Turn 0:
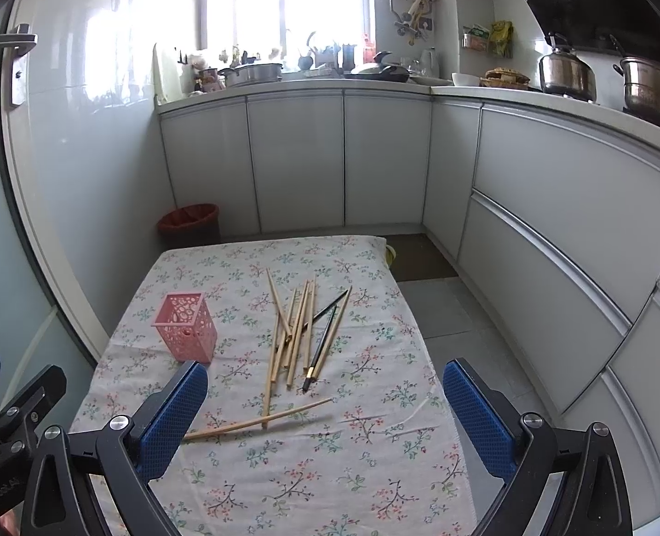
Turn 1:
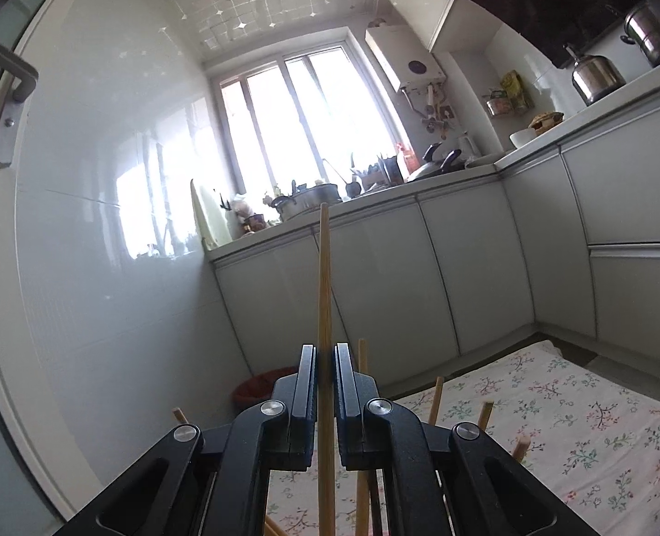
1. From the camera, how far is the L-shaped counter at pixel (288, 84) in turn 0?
0.961 metres
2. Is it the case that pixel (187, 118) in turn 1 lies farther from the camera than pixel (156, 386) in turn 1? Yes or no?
yes
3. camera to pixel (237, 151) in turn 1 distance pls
1.685 metres
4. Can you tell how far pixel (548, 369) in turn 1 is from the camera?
0.342 metres
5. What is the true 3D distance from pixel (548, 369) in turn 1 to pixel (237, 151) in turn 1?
1.900 metres
